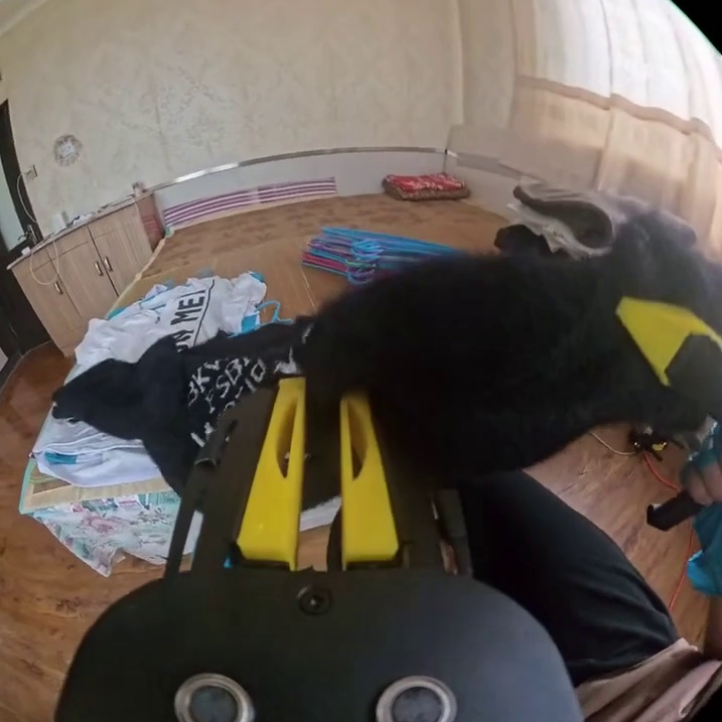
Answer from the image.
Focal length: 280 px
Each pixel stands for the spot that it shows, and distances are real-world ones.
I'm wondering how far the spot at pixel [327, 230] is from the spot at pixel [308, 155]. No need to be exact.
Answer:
Roughly 1348 millimeters.
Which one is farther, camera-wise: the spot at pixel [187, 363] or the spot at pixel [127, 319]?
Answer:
The spot at pixel [127, 319].
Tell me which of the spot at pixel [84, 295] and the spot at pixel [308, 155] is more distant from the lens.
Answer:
The spot at pixel [308, 155].
